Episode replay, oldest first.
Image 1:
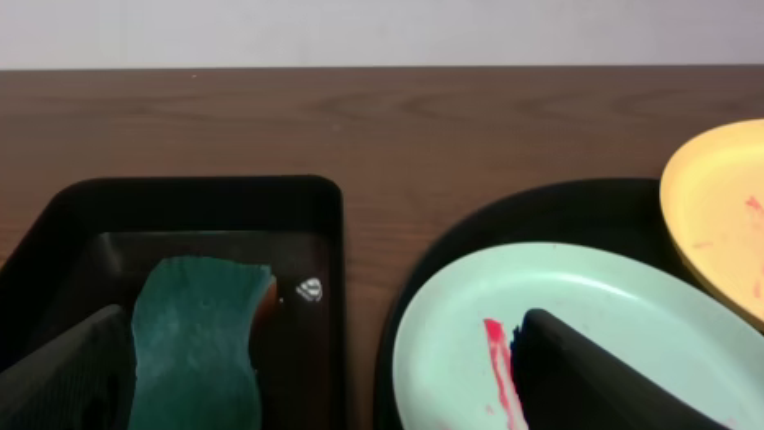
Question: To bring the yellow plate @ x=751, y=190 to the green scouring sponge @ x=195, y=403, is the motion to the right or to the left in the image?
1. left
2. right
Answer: 1.

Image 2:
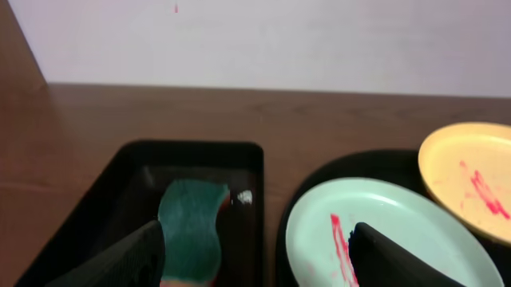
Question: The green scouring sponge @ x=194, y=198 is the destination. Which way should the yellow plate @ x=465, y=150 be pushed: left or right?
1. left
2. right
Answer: 1.

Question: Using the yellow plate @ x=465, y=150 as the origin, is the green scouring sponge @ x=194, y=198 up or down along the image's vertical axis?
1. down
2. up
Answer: 1.

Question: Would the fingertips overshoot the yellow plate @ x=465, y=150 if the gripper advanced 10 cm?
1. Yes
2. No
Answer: 2.

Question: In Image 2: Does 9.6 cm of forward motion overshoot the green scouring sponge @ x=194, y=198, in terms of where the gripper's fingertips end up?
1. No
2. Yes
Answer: 1.

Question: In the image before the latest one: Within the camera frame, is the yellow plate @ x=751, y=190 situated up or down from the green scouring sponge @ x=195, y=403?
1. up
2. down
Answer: 1.

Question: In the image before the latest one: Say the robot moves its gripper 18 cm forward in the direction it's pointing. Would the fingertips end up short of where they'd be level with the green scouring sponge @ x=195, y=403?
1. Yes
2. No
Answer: 2.

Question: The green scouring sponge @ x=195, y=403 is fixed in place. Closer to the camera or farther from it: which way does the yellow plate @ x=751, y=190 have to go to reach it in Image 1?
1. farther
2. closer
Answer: 2.

